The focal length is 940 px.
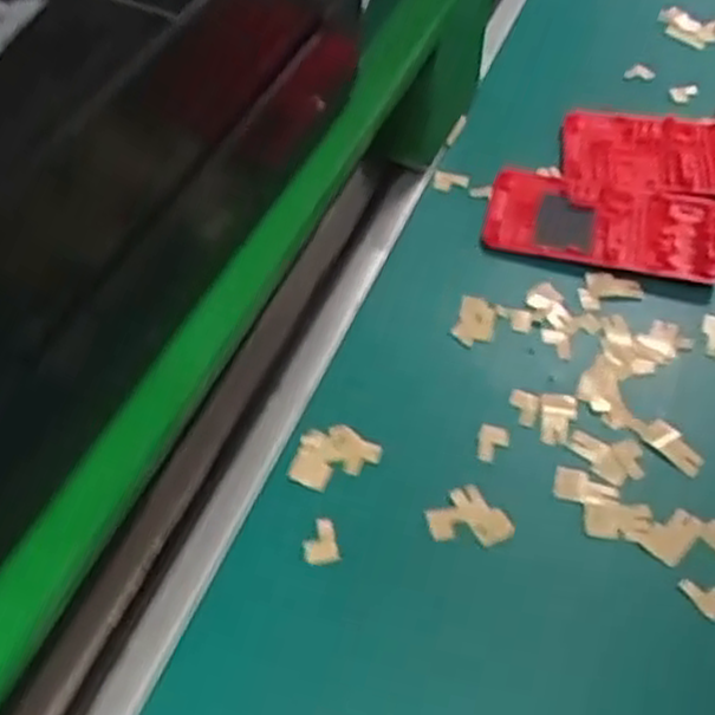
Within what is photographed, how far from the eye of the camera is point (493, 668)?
41.0 cm

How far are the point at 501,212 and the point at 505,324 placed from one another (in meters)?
0.071

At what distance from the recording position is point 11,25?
27.0cm

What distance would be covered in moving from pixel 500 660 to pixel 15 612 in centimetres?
22.1

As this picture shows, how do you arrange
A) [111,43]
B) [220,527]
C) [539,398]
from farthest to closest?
1. [539,398]
2. [220,527]
3. [111,43]

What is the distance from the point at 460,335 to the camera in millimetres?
458

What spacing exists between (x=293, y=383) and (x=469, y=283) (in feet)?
0.354

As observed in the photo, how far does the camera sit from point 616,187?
0.511 metres

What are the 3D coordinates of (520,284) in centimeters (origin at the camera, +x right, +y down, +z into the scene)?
(8.3, -3.7, 48.1)

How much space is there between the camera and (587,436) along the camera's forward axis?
424 mm

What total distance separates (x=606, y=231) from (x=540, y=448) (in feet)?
0.445

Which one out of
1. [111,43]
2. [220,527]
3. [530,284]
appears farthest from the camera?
[530,284]

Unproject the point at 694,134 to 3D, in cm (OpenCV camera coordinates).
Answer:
(18.9, -12.5, 52.9)

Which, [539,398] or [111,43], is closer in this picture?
[111,43]

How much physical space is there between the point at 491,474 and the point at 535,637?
0.234 ft

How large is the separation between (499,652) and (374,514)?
0.080 metres

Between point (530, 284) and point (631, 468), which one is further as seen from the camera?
point (530, 284)

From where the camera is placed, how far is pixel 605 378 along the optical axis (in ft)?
1.456

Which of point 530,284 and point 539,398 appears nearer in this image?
point 539,398

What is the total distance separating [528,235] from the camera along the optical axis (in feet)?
1.621

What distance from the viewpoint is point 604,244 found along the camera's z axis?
48.6 centimetres

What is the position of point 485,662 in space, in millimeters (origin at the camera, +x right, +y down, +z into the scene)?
(55, 132, 411)

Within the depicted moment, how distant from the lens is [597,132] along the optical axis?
533 millimetres
